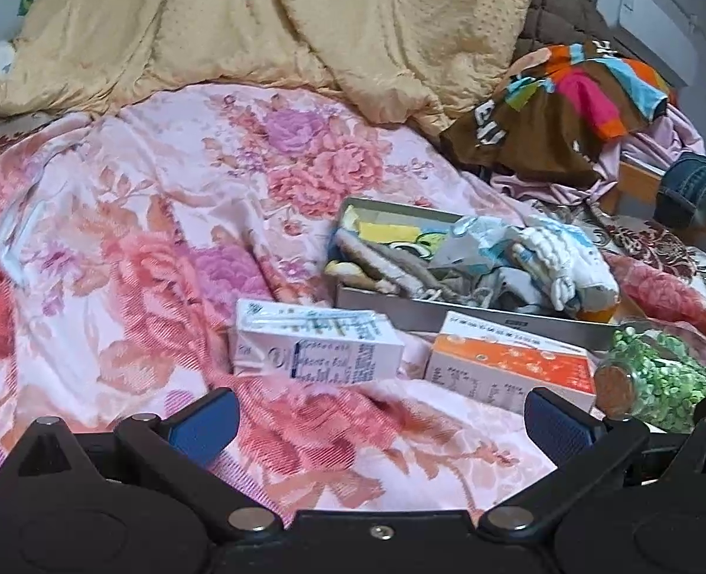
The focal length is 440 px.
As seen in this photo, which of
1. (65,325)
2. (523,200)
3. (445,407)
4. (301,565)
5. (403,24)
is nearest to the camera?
(301,565)

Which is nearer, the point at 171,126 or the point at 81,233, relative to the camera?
the point at 81,233

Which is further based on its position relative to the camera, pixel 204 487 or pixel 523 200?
pixel 523 200

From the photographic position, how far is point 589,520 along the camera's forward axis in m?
0.052

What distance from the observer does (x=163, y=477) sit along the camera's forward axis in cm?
6.9

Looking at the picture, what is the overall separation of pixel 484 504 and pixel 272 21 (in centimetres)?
95.5

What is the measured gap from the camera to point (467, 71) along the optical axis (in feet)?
2.860

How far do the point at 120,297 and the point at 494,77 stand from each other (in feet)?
2.952

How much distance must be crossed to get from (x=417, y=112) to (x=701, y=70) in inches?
95.03

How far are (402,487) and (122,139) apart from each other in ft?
1.427

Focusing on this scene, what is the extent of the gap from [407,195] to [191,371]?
0.559 meters

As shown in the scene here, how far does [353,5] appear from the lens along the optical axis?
932 mm

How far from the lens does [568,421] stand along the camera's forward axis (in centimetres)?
10.4

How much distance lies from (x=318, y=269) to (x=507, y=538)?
0.397 metres

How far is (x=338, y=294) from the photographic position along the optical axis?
0.380m

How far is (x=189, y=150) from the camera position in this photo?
2.000 ft

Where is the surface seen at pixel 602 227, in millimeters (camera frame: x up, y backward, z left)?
(96, -631, -403)

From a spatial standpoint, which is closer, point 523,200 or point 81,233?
point 81,233

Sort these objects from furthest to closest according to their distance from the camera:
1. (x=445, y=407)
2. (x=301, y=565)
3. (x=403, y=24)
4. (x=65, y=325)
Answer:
1. (x=403, y=24)
2. (x=445, y=407)
3. (x=65, y=325)
4. (x=301, y=565)

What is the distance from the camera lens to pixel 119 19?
713 mm

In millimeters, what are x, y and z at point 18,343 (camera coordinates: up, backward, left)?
(-26, -162, 157)

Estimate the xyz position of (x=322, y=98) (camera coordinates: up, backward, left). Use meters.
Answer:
(0.369, -0.813, 0.063)

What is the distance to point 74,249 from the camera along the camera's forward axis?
0.228 meters
